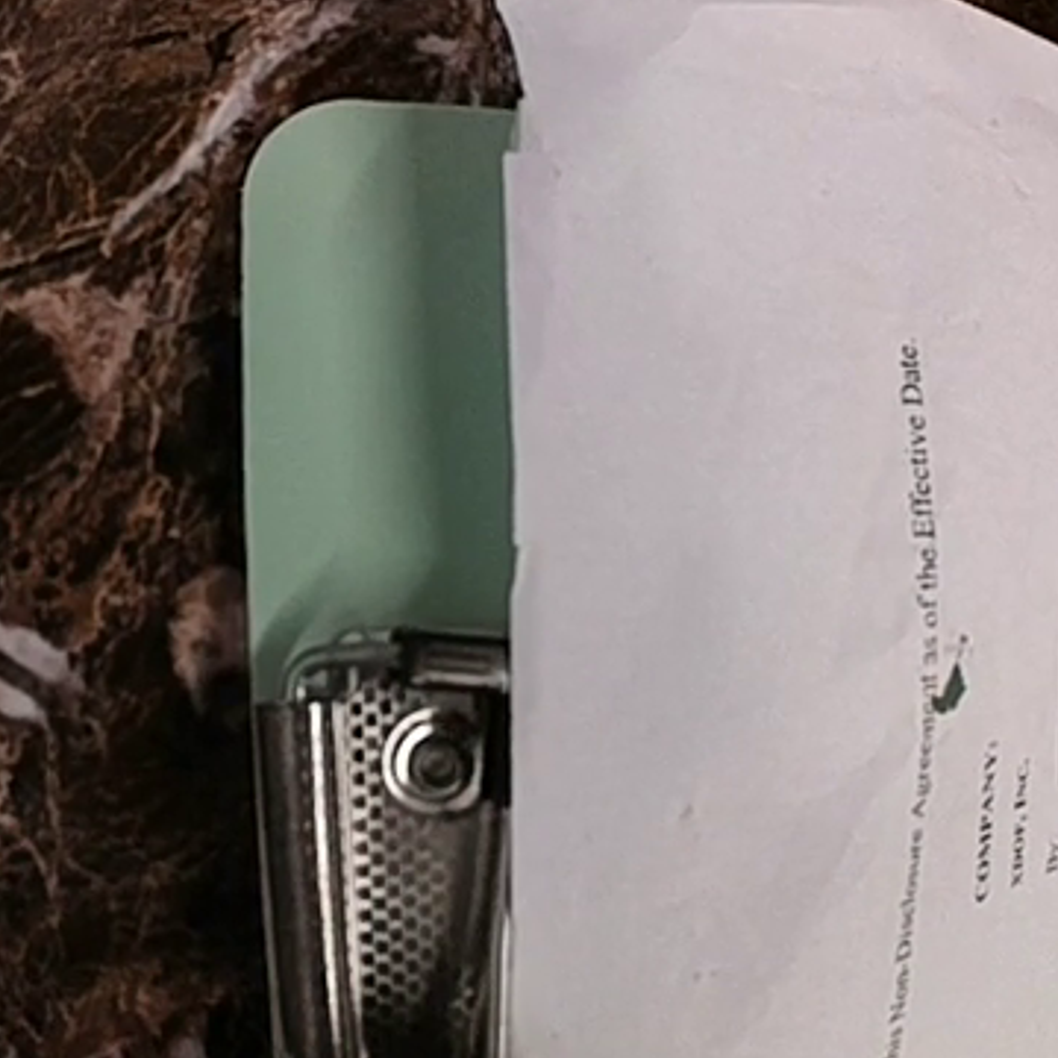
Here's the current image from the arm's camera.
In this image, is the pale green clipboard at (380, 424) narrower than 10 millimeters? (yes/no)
No
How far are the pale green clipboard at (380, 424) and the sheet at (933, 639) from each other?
About 69 millimeters
